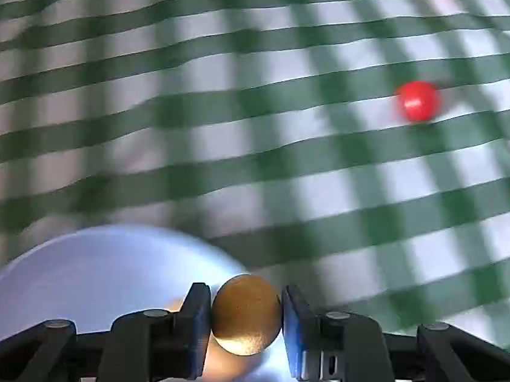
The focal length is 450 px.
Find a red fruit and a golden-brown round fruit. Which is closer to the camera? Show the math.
Red fruit: at (417, 96), depth ~ 31.0 cm
Golden-brown round fruit: at (245, 315), depth ~ 12.4 cm
Comparison: 12.4 < 31.0
Answer: golden-brown round fruit
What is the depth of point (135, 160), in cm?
30.2
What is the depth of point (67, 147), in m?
0.306
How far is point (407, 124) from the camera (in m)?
0.320
